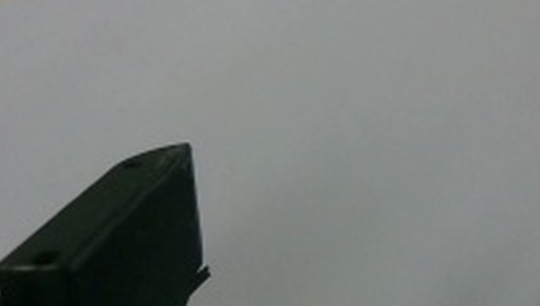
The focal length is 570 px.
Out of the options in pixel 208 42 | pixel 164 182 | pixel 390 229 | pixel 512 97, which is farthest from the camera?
pixel 208 42

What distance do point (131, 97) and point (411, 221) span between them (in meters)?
0.16

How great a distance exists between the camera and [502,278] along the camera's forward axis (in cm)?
18.5

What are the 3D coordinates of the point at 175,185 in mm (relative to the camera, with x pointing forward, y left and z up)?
(93, 14, -5)

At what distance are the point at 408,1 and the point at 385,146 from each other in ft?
0.32

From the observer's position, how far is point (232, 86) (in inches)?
11.17

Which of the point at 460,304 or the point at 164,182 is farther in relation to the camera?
the point at 460,304

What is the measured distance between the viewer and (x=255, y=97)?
275 millimetres

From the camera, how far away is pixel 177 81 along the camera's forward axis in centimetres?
29.7

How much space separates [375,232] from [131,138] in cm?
12.9

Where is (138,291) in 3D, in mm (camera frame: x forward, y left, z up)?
(82, 17, -19)

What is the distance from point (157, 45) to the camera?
1.052ft

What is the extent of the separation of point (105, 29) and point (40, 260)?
290mm

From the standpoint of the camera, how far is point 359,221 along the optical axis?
0.710 ft

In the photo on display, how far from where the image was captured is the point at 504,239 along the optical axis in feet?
0.63

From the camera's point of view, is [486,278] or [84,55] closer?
[486,278]

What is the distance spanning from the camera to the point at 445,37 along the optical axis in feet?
0.87

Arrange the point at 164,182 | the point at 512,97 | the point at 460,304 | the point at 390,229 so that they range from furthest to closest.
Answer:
the point at 512,97 → the point at 390,229 → the point at 460,304 → the point at 164,182

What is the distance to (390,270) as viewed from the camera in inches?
7.88

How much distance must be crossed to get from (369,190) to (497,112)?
66 millimetres

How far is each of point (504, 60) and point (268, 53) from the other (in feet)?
0.39

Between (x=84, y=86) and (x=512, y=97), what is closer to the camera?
(x=512, y=97)

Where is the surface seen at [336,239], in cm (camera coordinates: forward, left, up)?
(21.4, -2.6, -3.3)
